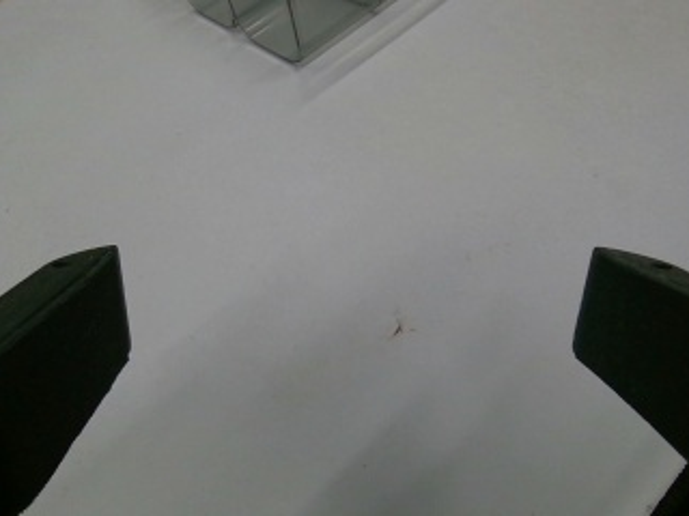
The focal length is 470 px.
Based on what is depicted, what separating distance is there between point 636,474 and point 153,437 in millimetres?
150

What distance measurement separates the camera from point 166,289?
188 mm

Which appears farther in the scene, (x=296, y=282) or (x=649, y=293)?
(x=296, y=282)

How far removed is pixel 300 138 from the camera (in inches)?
8.91

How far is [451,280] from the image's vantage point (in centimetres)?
17.6

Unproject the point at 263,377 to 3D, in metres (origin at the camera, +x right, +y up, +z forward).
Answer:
(-0.029, -0.042, 0.164)

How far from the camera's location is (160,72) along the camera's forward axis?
0.886 feet

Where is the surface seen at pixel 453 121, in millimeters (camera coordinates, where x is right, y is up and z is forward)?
(50, 63, 220)

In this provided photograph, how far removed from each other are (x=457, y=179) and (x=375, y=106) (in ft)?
0.200

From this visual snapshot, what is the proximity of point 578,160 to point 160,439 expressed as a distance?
0.640 ft

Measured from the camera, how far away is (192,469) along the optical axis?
5.89 inches

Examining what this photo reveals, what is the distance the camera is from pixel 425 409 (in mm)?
153

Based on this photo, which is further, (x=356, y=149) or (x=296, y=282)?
(x=356, y=149)

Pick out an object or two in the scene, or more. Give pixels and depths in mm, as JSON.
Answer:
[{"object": "box", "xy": [296, 24], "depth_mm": 259}]

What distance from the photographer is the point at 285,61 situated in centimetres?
26.0

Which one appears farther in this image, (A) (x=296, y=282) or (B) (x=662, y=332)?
(A) (x=296, y=282)

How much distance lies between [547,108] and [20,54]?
330mm

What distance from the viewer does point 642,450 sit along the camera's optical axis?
140 millimetres
